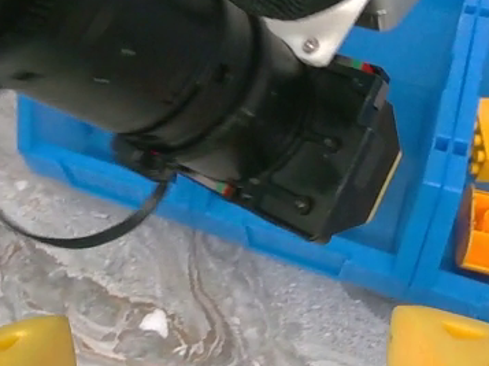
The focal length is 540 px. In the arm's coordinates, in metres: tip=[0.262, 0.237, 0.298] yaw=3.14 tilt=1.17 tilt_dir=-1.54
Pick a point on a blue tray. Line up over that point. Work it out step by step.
Blue tray: pixel (423, 54)
Spot straight below the gripper: below the picture
Error right in the picture ≈ 0.156 m
Error up in the picture ≈ 0.326 m
Picture right, in the arm's axes = (cos(yaw), sin(yaw)) = (cos(3.14), sin(3.14)) = (-1.000, 0.002)
Picture up, in the arm's axes = (-sin(yaw), cos(yaw)) = (-0.002, -1.000)
Move = error right × picture right + error up × picture up = 0.156 × (-1.000, 0.002) + 0.326 × (-0.002, -1.000) = (-0.157, -0.326) m
New position = tip + move = (0.262, 0.237) + (-0.157, -0.326) = (0.105, -0.089) m
Length of the move = √((-0.157)² + (-0.326)²) = 0.362 m
Lined up before the move (within 0.02 m)? 0.362 ≥ 0.02, so no
